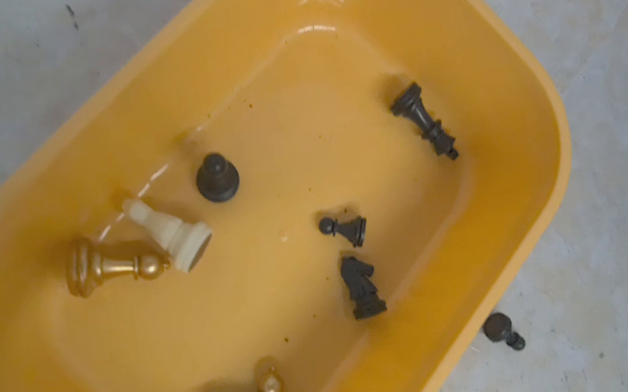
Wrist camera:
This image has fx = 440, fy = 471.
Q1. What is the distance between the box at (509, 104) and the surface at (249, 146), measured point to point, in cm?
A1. 13.0 centimeters

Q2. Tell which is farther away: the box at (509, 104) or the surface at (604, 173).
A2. The surface at (604, 173)

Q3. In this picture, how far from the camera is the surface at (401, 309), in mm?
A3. 223 millimeters

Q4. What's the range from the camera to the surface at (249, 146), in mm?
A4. 231 millimeters

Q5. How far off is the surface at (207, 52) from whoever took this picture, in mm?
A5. 196 millimeters

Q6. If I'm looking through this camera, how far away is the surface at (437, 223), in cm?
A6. 24.5 centimeters

